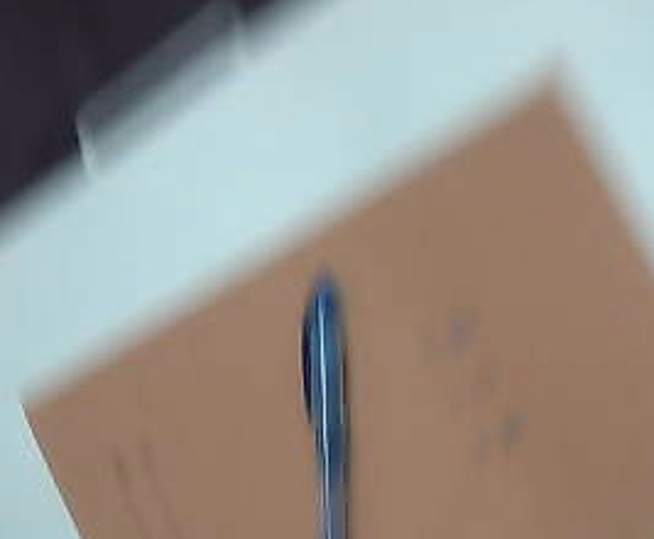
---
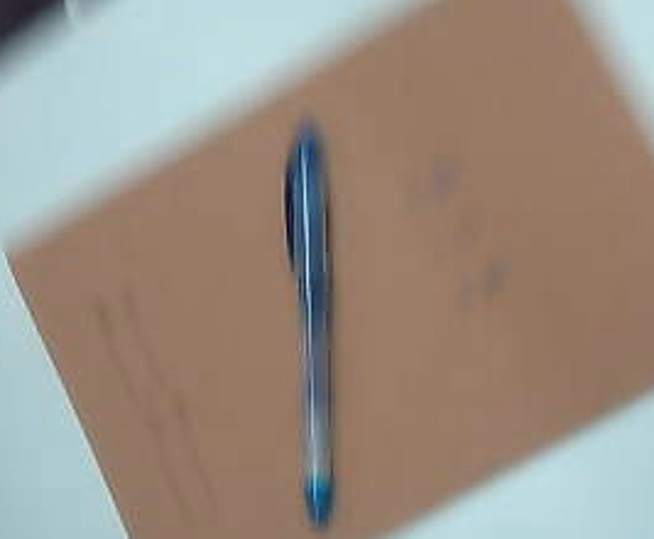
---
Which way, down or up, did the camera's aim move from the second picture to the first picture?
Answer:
Up.
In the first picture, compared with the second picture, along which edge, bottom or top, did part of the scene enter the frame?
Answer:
Top.
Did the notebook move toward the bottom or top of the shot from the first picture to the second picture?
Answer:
Top.
